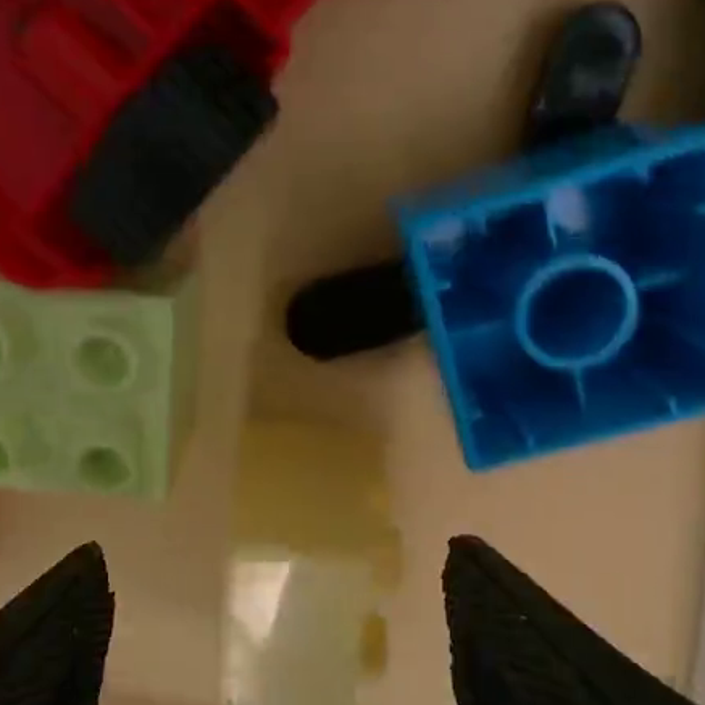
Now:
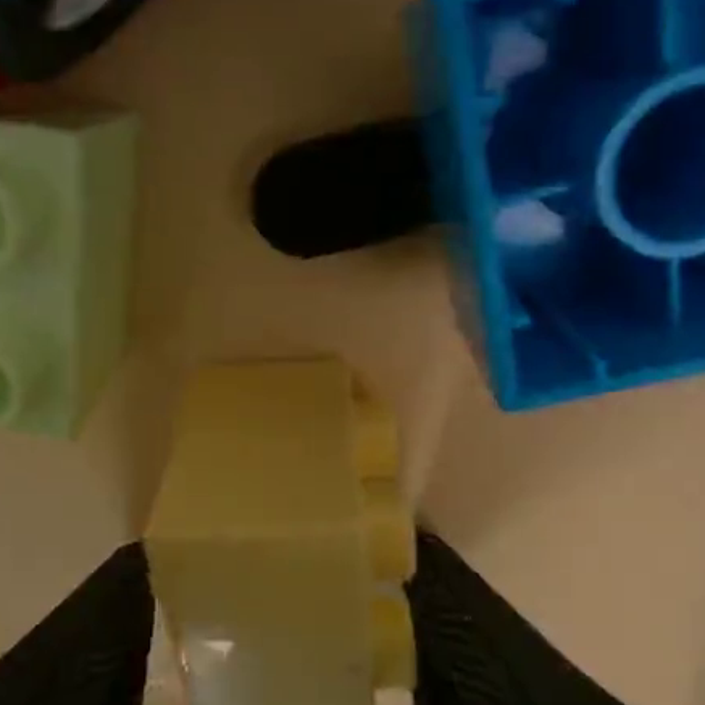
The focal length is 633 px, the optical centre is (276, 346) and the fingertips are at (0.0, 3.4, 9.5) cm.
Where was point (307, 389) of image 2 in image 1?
[330, 451]
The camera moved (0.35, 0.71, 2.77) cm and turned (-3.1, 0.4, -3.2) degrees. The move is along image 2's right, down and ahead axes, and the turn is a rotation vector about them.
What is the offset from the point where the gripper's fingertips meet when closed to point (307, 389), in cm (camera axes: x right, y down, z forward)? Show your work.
Same point in image 1: (330, 451)
Lens distortion: small
Without the rotation = (330, 451) rotated by (3.1, -0.4, 3.2) degrees = (320, 419)
Disparity in y = 419 - 389 = 30 px
Pixels from centre = 419 - 346 = 73 px
Depth = (focal length * move down - pixels from centre * move ahead) / disparity = (633 * 0.71 - 73 * 2.77) / 30 = (449.43 - 202.21) / 30 = 247.22 / 30 = 8.2 cm
Right of the camera = (x - centre x) * depth / focal length = (307 - 276) * 8.2 / 633 = 0.4 cm
Down from the camera = (y - centre y) * depth / focal length = (389 - 346) * 8.2 / 633 = 0.6 cm
Offset = (right, down, depth) - fingertips = (0.4, 0.6, 8.2) - (0.0, 3.4, 9.5) = (0.4, -2.8, -1.3) cm
Between the fingers? no
